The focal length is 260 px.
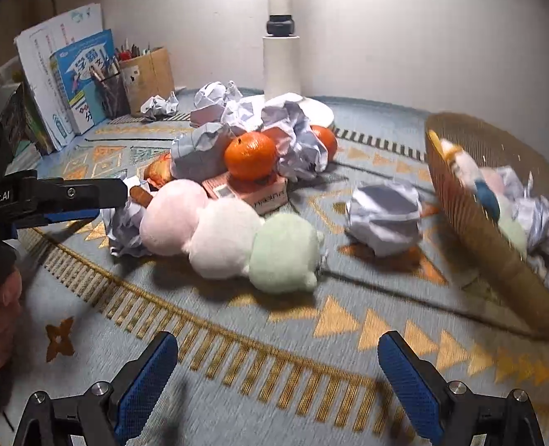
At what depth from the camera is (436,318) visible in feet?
0.435

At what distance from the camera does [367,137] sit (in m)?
0.294

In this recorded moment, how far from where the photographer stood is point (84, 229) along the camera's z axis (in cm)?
20.2

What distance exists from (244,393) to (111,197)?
0.450ft

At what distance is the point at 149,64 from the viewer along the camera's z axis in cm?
33.6

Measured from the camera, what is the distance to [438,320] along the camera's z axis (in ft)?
0.431

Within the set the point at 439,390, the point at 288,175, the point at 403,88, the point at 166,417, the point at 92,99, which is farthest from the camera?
the point at 92,99

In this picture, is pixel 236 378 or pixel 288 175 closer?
pixel 236 378

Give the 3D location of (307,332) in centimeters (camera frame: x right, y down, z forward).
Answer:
(1.9, 6.1, 13.3)

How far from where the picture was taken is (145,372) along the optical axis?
0.070m

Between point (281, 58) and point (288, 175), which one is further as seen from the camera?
point (281, 58)

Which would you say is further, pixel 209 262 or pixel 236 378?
pixel 209 262

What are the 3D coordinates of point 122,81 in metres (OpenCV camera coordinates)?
(-0.298, -0.297, 0.387)

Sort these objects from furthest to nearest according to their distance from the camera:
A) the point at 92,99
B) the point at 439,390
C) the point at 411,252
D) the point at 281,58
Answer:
the point at 92,99, the point at 281,58, the point at 411,252, the point at 439,390

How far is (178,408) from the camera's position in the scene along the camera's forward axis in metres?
0.102

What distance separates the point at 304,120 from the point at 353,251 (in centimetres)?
11.8

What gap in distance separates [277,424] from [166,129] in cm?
37.7

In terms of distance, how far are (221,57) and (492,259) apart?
45.9 cm

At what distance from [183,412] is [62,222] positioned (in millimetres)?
245

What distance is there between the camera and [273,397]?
0.108 meters

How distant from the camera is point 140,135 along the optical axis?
1.106ft

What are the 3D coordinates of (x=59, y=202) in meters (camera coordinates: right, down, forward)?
(-0.115, -0.016, 0.101)

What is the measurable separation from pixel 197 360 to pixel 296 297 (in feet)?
0.231
